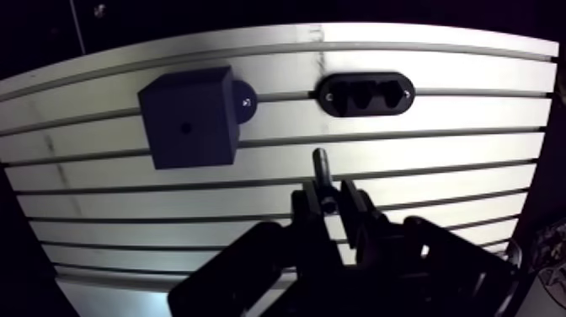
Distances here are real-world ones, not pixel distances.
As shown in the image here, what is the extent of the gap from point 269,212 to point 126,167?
0.184 metres

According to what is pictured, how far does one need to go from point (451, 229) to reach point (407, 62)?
25.7 cm

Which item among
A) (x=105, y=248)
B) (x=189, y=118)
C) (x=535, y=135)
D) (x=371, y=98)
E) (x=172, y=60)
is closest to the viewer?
(x=189, y=118)

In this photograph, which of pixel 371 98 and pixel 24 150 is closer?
pixel 371 98

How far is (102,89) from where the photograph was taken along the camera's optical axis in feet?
1.050

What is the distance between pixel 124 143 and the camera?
35.1 cm

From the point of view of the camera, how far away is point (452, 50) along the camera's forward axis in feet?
0.983

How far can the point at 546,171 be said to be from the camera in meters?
1.410

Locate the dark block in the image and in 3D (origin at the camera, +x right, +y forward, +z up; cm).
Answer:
(187, 118), at (-7.0, 26.3, 3.6)

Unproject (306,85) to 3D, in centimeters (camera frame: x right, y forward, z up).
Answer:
(3.6, 31.9, 7.7)

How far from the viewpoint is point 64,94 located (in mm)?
322

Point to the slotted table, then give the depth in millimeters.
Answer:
(455,143), 346 millimeters

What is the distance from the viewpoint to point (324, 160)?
199 mm

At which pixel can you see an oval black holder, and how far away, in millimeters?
(366, 92), 292 millimeters

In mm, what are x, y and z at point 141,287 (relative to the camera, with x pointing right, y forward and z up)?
(-205, 458, -201)

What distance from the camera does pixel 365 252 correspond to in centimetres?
13.2

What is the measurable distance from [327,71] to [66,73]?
293 mm

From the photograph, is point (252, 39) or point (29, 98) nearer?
point (252, 39)

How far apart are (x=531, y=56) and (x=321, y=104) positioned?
11.40 inches

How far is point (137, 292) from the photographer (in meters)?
0.461
